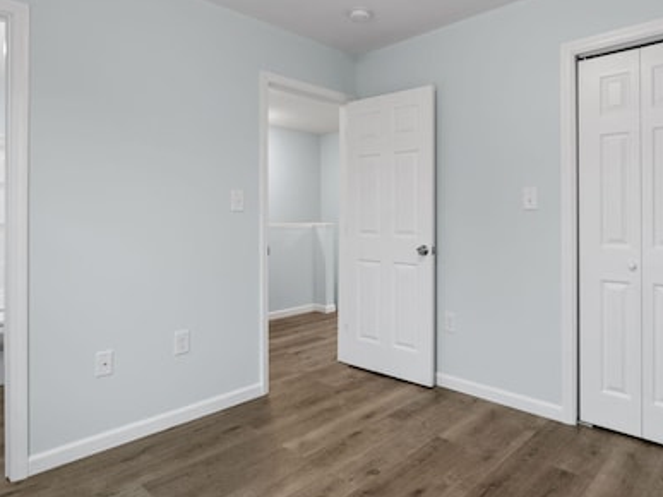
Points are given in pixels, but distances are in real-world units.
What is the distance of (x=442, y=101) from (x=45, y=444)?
280 centimetres

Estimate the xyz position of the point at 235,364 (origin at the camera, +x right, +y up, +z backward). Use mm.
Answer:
(-562, -681, -3027)

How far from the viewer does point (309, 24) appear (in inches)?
119

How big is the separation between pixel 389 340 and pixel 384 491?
55.5 inches

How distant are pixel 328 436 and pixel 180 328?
3.22 feet

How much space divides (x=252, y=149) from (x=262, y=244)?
1.94 ft

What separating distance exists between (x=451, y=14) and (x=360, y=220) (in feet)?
4.95

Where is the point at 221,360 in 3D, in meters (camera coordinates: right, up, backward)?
(-0.63, -0.65, -2.96)

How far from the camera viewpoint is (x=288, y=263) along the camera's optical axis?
5542mm

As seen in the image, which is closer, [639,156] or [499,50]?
[639,156]

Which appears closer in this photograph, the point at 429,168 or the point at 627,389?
the point at 627,389

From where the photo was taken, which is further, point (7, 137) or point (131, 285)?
point (131, 285)

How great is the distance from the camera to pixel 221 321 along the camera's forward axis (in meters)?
2.95

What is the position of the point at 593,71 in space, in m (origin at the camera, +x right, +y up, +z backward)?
(1.38, 0.94, -2.39)

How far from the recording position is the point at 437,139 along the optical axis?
311cm

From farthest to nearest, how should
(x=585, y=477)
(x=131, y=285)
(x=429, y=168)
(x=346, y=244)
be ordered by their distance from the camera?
1. (x=346, y=244)
2. (x=429, y=168)
3. (x=131, y=285)
4. (x=585, y=477)

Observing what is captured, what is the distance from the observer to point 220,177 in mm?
2869

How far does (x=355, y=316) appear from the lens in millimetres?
3650

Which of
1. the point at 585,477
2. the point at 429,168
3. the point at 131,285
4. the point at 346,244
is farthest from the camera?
the point at 346,244

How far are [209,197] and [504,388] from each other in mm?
2061

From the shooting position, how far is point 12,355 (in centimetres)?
223

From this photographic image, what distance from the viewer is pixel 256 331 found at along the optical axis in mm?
3119

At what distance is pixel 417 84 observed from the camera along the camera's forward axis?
322 centimetres
